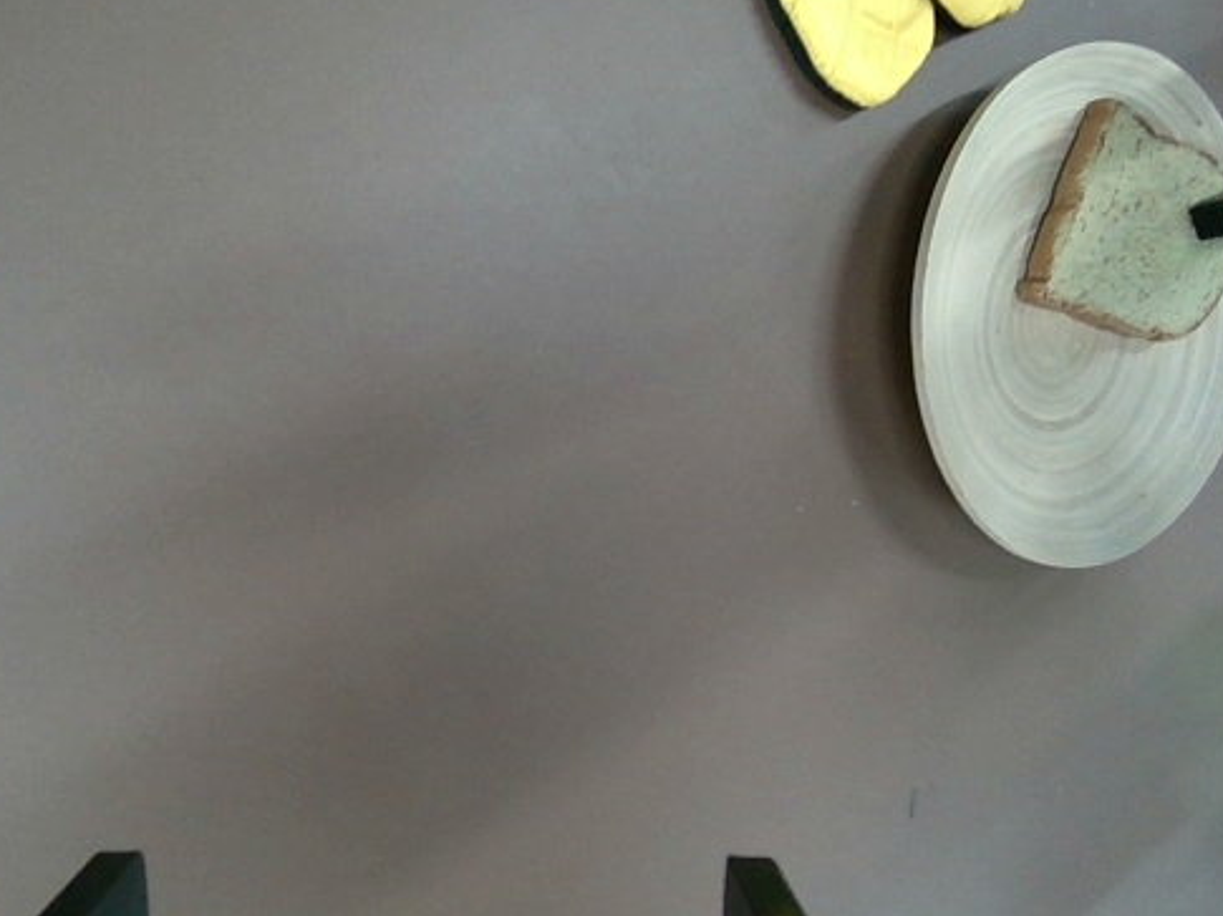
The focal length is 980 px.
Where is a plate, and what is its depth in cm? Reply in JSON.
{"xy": [1075, 435], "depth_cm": 62.4}
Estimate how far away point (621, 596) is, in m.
0.51
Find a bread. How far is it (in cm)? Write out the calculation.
Location: (1120, 263)
Opposite edges: (1105, 329), (1176, 143)
Size in the image = √((1176 - 1105)² + (329 - 143)²) = 199 px
Real size ≈ 11.0 cm
Depth = focal length · real size / size in the image = 980 · 11.0 / 199 = 54.2 cm
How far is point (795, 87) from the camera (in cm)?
51.6
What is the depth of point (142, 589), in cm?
41.0
